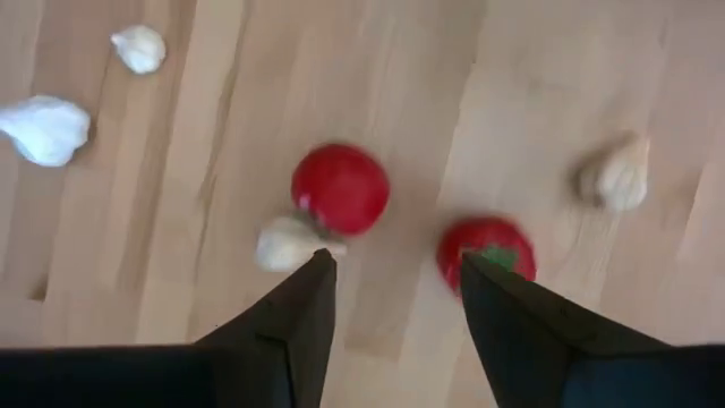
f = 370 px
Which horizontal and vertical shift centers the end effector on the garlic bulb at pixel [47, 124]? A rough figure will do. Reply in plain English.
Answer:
Approximately 26cm to the left and 2cm up.
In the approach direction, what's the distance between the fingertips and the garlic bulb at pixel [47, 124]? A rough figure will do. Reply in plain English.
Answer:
About 19cm, forward only.
